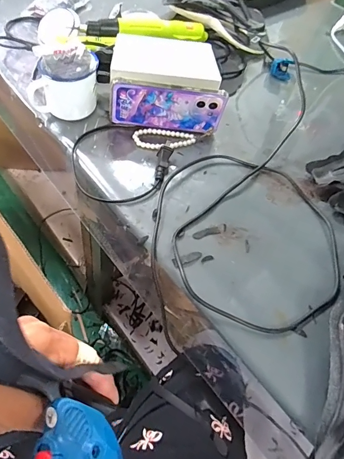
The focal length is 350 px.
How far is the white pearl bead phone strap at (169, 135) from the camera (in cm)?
54.1
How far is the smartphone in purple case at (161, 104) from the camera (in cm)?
52.6
